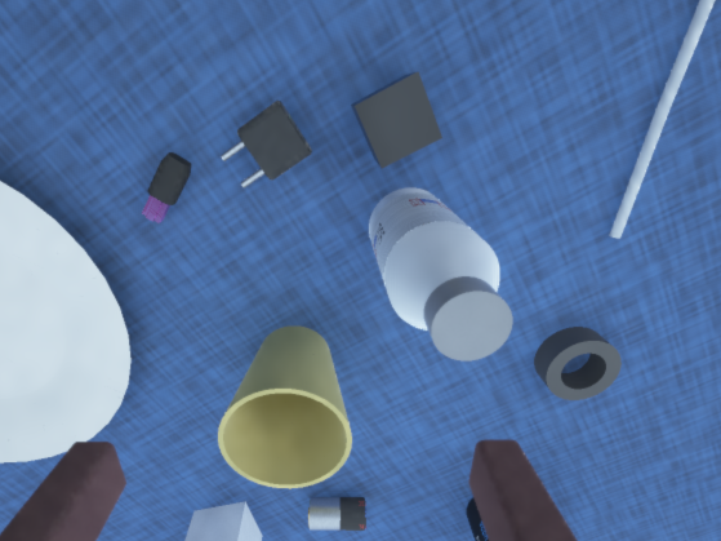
by how far is the plug @ (167, 186) above or below the gripper axis in the wrist cam image
In mm, please.
Answer:
Up 30 millimetres
After going 90 millimetres forward, am I still short of the battery @ (337, 514)? (yes/no)
Answer:
Yes
In the photo, does the cup @ (288, 422) appear to the left of the hand? (yes/no)
Answer:
Yes
wrist camera vertical offset from the gripper's centerline to the battery @ (337, 514)
In mm, please.
Answer:
Down 253 millimetres
wrist camera vertical offset from the gripper's centerline to the cube @ (397, 119)
In mm, please.
Answer:
Up 68 millimetres
If the end effector should aim straight at the bottle @ (440, 274), what in-plane move is needed (mm)?
Answer:
Right 52 millimetres / up 15 millimetres
Between the plate @ (7, 323) and the plug @ (271, 142), which sits closer to the tool tip?
Answer:
The plug
What lateral offset separates the cube @ (397, 119) from the gripper's fingertips (mm)?
Answer:
Right 42 millimetres
